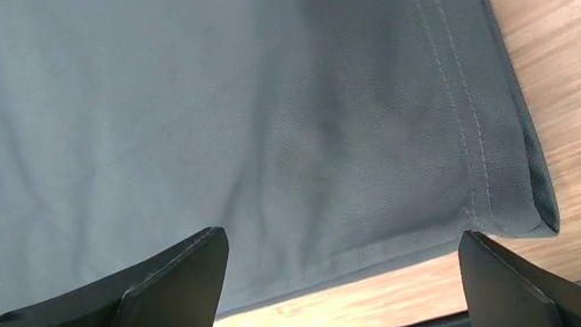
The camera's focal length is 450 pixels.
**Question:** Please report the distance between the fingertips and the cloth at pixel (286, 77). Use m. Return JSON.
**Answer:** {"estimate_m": 0.069}

